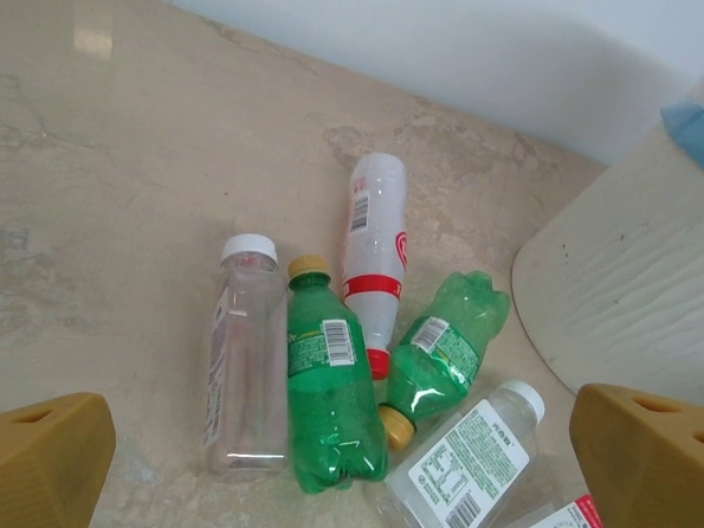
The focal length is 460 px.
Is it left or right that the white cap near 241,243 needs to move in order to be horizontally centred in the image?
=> right
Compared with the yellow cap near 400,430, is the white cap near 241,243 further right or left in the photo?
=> left
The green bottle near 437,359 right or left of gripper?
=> right
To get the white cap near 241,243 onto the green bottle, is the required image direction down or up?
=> down
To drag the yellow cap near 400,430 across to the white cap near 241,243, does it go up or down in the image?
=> up
